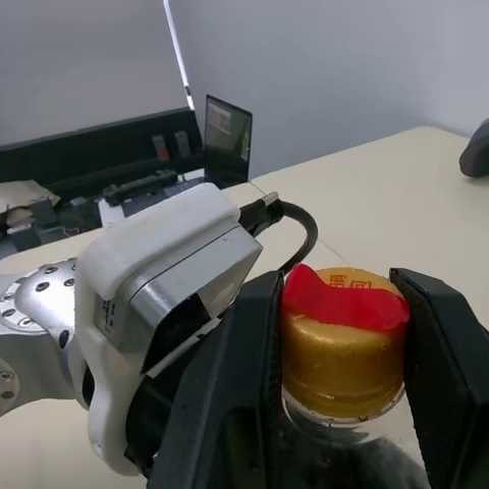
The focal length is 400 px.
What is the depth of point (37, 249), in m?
0.570
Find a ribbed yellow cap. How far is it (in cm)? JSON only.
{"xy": [342, 351], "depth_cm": 7.7}
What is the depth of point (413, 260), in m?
0.433
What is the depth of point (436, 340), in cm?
6.8
